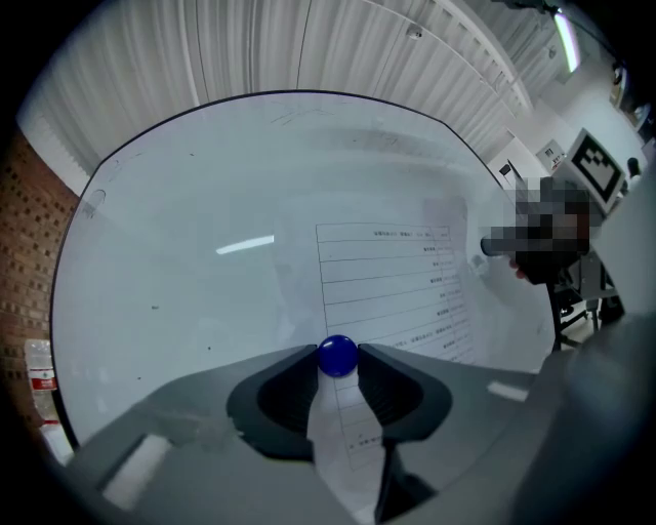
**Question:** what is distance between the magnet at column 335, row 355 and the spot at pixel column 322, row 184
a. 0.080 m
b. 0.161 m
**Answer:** b. 0.161 m

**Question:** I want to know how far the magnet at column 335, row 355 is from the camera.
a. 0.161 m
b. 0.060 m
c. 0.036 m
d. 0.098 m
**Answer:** d. 0.098 m

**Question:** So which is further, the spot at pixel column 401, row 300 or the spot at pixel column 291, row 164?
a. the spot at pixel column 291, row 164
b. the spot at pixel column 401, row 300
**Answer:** a. the spot at pixel column 291, row 164

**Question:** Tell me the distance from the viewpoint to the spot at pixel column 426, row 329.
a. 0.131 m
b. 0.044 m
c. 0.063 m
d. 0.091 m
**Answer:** a. 0.131 m

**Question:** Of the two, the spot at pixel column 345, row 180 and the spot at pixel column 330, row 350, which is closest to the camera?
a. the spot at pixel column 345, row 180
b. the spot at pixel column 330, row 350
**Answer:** b. the spot at pixel column 330, row 350

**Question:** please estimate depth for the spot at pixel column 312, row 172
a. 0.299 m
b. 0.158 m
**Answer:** b. 0.158 m

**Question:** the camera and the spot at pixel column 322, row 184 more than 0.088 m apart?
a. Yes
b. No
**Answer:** a. Yes

